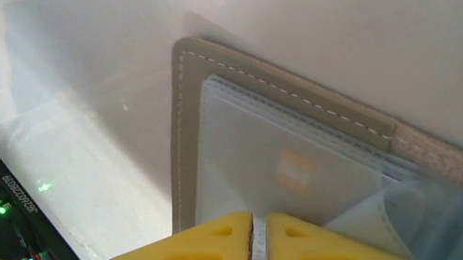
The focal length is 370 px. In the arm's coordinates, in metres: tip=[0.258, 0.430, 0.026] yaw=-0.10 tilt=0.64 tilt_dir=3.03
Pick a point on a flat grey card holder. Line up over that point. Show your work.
Flat grey card holder: at (184, 153)
Going straight down, the gripper lands at: (279, 208)
Offset right in the picture ≈ -0.037 m
Offset up in the picture ≈ 0.002 m
Picture right, in the arm's axes = (cos(yaw), sin(yaw)) = (cos(-0.10), sin(-0.10)) = (0.995, -0.100)
Picture up, in the arm's axes = (-sin(yaw), cos(yaw)) = (0.100, 0.995)
Move = offset right × picture right + offset up × picture up = -0.037 × (0.995, -0.100) + 0.002 × (0.100, 0.995) = (-0.037, 0.006) m
New position = tip + move = (0.258, 0.430) + (-0.037, 0.006) = (0.221, 0.436) m
Length of the move = √((-0.037)² + 0.006²) = 0.037 m
Lined up already (within 0.02 m)? 0.037 ≥ 0.02, so no
